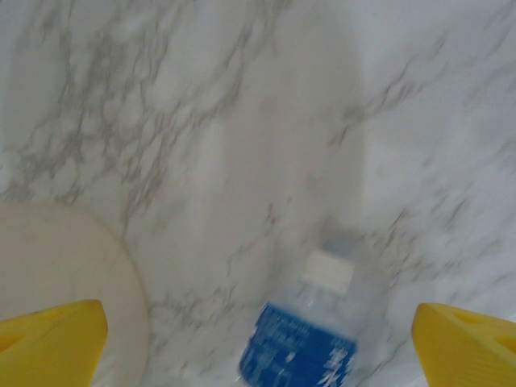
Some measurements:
What vertical jog, in the end effector's frame, puts the fingertips in line with the bottle near (318, 332)? Roughly is fine. Answer in a sentence.

Measured in the wrist cam image, the bottle near (318, 332)'s vertical distance from the end effector's aim line is 70 millimetres down.

How far does the bottle near (318, 332) sit to either side of the jaws? Roughly is fine. Answer in a sentence.

Taken left-right from the claw, the bottle near (318, 332) is located 32 millimetres right.

what sideways move puts the gripper in line with the white cap near (328, 270)? Roughly is fine. Answer in a sentence.

The left-right offset of the white cap near (328, 270) with respect to the end effector is 49 millimetres right.

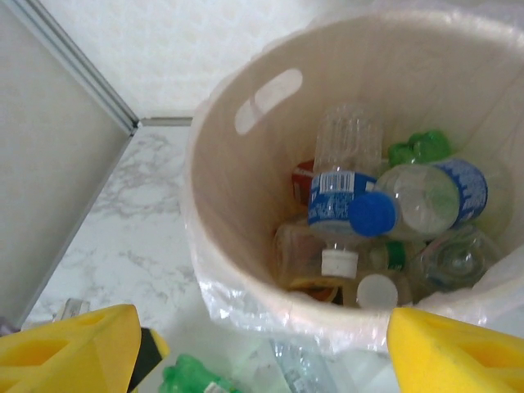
How far does the green bottle near (430, 146) sit to either side of the jaws? Roughly is fine. Answer in a sentence.

Taken left-right from the claw, the green bottle near (430, 146) is located 168 millimetres right.

what sideways move puts the gripper in line with the labelled bottle near (419, 201)? Roughly is fine. Answer in a sentence.

The left-right offset of the labelled bottle near (419, 201) with respect to the end effector is 115 millimetres right.

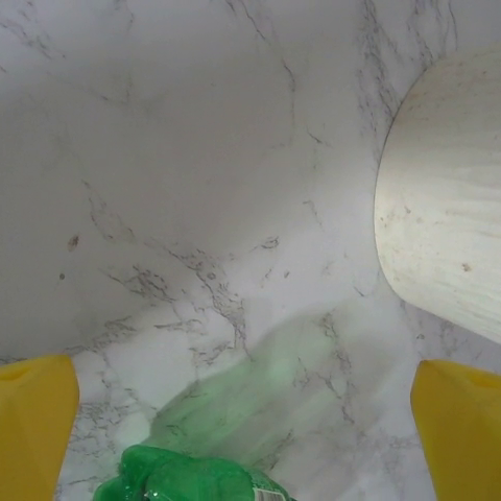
How far does the green bottle near (152, 474) sit to either side of the jaws? Roughly is fine. Answer in a sentence.

Taken left-right from the claw, the green bottle near (152, 474) is located 43 millimetres left.

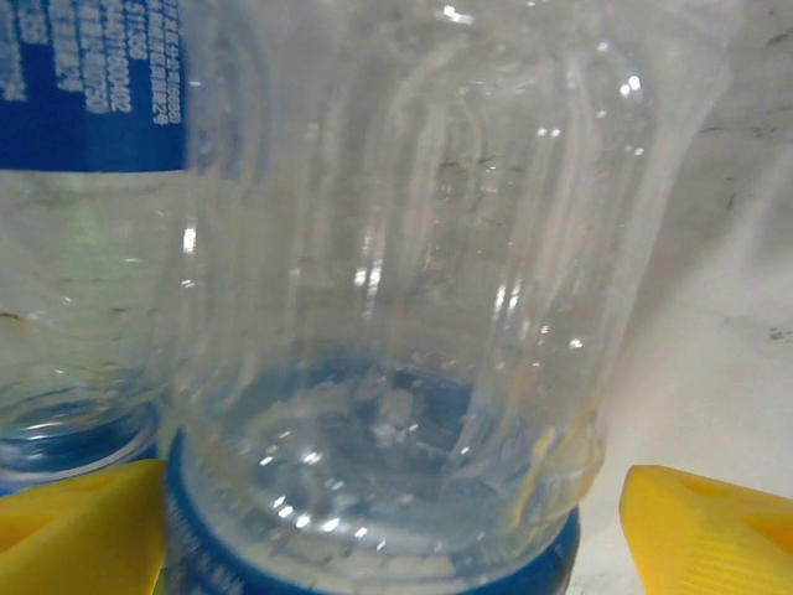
How far does the blue-capped bottle near (436, 179) sit to either side of the jaws? Roughly is fine. Answer in a sentence.

Taken left-right from the claw, the blue-capped bottle near (436, 179) is located 7 millimetres right.

